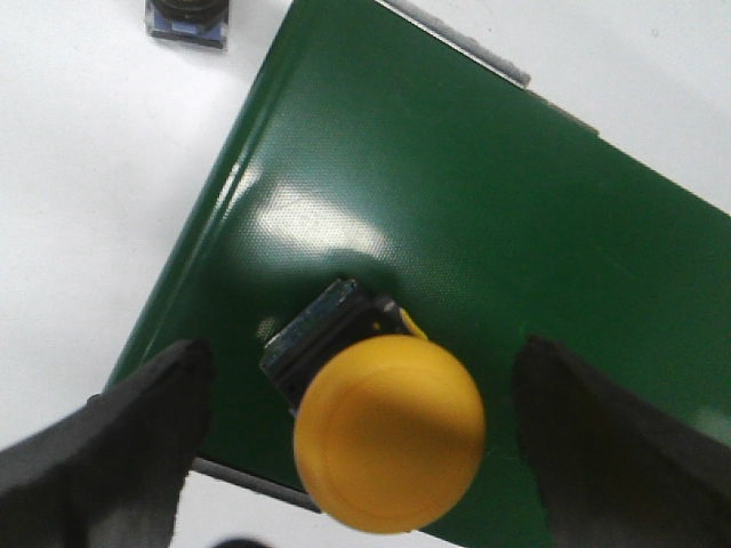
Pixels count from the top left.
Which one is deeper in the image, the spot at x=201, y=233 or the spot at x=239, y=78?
The spot at x=239, y=78
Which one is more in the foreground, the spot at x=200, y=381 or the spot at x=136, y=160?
The spot at x=200, y=381
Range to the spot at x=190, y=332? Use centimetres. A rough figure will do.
Roughly 17 cm
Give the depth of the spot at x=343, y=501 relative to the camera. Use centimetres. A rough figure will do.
Roughly 11 cm
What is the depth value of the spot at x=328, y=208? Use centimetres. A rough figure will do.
Roughly 18 cm
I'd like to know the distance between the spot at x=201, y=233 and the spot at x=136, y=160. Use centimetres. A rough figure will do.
Roughly 8 cm
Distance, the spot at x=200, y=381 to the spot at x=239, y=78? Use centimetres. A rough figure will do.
Roughly 16 cm
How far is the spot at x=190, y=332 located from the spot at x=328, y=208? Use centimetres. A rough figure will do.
Roughly 6 cm
